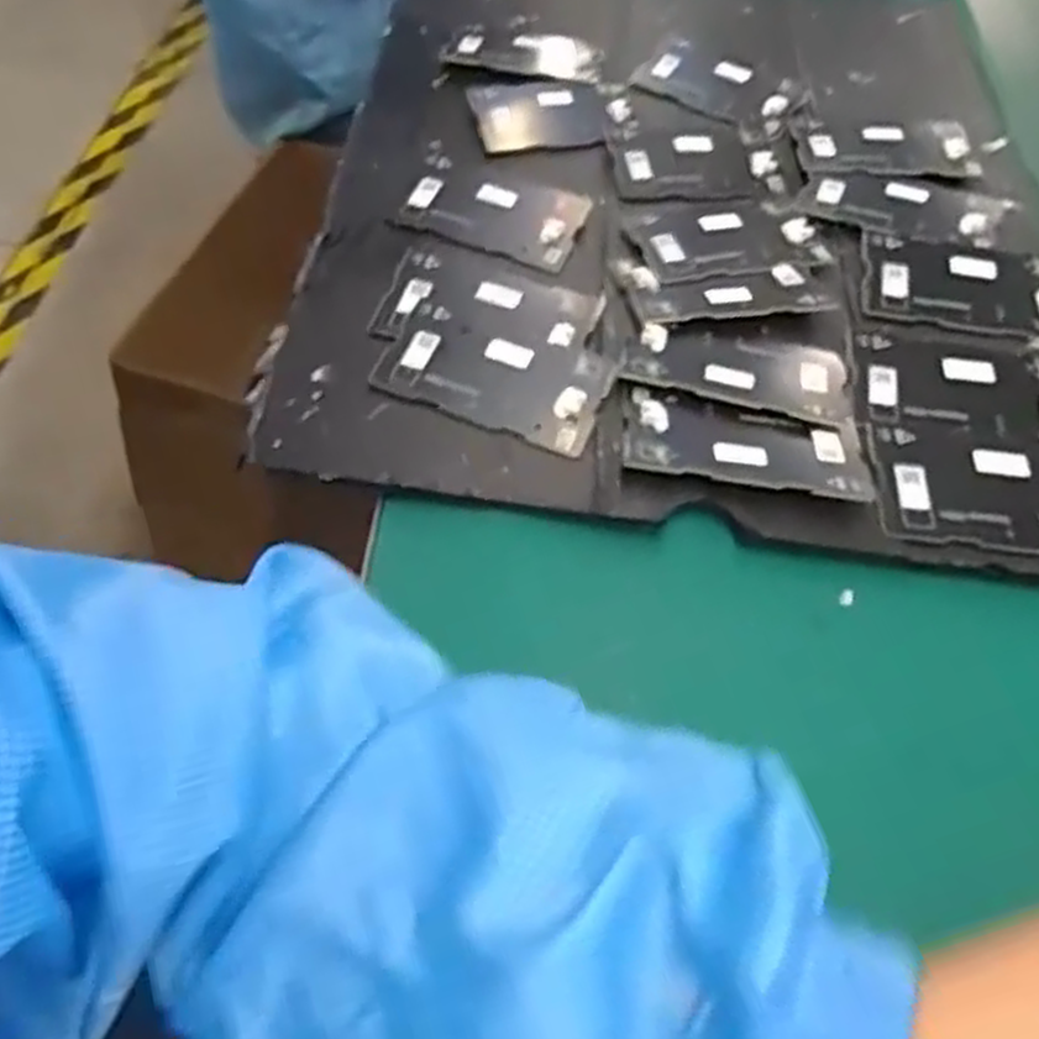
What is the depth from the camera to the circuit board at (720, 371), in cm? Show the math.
Edges: (623, 347), (850, 393)
Physical span parallel to the image plane ≈ 10.7 cm
Span in pixels = √((850 - 623)² + (393 - 347)²) = 232 px
Focal length ≈ 990 px
Distance = focal length × physical span / span in pixels = 990 × 10.7 / 232 = 45.7 cm
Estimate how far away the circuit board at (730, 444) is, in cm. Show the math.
Edges: (621, 427), (869, 473)
Physical span parallel to the image plane ≈ 10.9 cm
Span in pixels = √((869 - 621)² + (473 - 427)²) = 252 px
Distance = focal length × physical span / span in pixels = 990 × 10.9 / 252 = 42.8 cm
